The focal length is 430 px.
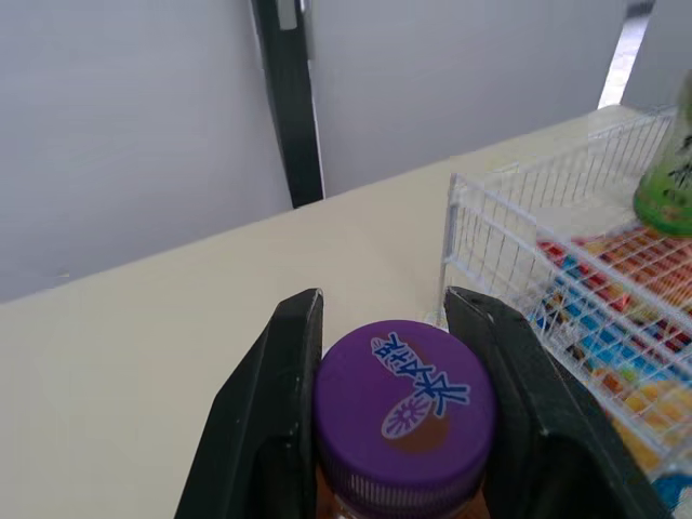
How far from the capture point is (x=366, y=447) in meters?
0.063

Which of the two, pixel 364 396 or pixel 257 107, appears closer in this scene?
pixel 364 396

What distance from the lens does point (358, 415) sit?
0.066 m

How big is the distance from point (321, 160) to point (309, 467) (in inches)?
30.99

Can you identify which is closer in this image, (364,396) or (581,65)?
(364,396)

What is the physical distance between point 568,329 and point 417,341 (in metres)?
0.292

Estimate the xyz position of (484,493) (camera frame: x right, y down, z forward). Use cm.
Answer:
(2.3, 3.8, 7.0)

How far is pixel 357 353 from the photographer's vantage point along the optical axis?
7.6cm

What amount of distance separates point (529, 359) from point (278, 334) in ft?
0.136

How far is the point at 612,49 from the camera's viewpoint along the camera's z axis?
968mm

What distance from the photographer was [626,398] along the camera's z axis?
0.287 m

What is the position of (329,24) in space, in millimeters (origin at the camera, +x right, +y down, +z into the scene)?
(-30, -376, 674)

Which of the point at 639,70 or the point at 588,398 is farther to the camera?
the point at 639,70

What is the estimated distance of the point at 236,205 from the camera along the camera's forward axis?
2.573 feet

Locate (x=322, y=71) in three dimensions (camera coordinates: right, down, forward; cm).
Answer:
(-4.2, -31.7, 71.6)

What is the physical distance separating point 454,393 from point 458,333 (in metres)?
0.023

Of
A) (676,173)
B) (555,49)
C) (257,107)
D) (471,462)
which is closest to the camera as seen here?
(471,462)

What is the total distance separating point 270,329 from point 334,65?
0.727m

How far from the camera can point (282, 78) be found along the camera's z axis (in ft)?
2.221

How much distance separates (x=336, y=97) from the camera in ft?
2.478

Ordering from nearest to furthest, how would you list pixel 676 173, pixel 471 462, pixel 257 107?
pixel 471 462
pixel 676 173
pixel 257 107

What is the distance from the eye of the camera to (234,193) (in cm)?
76.8

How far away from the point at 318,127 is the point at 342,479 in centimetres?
76.4
